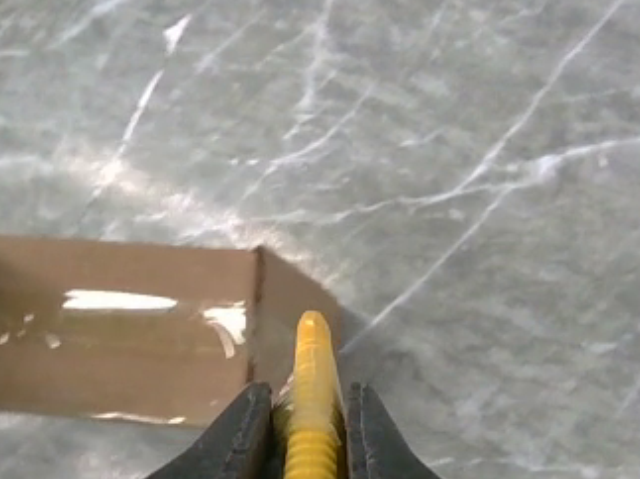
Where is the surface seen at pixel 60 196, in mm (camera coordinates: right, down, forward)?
(-157, -25, 478)

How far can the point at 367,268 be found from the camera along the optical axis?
1.442 ft

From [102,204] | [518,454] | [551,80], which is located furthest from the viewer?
[102,204]

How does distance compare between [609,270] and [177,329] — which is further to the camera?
[609,270]

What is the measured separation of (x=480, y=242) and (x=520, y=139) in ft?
0.205

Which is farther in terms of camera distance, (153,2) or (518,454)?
(153,2)

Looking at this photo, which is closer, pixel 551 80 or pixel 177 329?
pixel 177 329

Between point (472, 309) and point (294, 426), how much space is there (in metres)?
0.306

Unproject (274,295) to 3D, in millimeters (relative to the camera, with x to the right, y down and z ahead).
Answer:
(-15, 20, 266)

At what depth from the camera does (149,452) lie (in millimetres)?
439

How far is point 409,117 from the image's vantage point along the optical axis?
45.3 centimetres

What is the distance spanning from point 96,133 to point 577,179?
0.931 feet

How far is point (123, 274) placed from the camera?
26.2 cm

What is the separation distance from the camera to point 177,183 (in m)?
0.468

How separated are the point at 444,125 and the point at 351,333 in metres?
0.129

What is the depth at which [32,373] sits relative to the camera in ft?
0.853

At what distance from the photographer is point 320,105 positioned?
1.518ft

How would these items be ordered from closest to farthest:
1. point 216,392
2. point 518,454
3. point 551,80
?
point 216,392 → point 518,454 → point 551,80

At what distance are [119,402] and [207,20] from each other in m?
0.295

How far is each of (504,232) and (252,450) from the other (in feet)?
1.125

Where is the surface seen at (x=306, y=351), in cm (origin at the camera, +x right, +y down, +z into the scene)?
(-0.3, 2.6, 17.8)

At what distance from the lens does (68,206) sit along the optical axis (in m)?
0.476

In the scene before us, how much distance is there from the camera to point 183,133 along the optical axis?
1.551 ft
